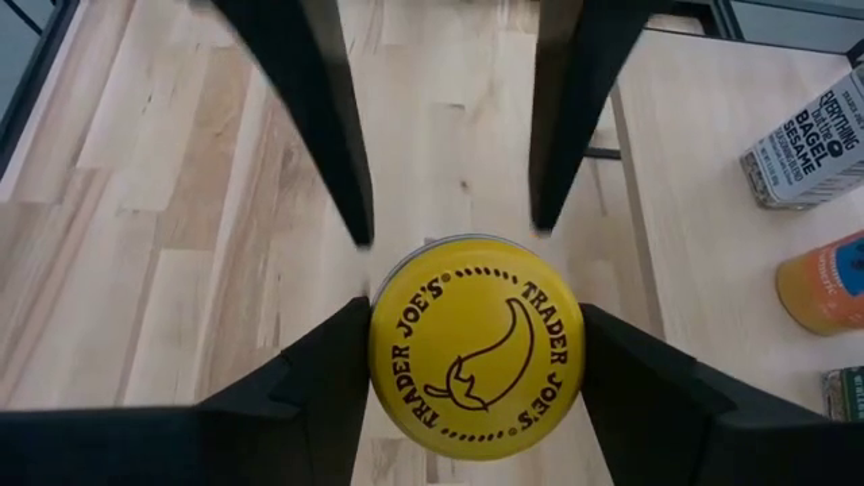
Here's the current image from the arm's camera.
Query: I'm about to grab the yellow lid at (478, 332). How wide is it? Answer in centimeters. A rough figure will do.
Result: 5 cm
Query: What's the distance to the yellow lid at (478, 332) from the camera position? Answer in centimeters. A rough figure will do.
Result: 9 cm
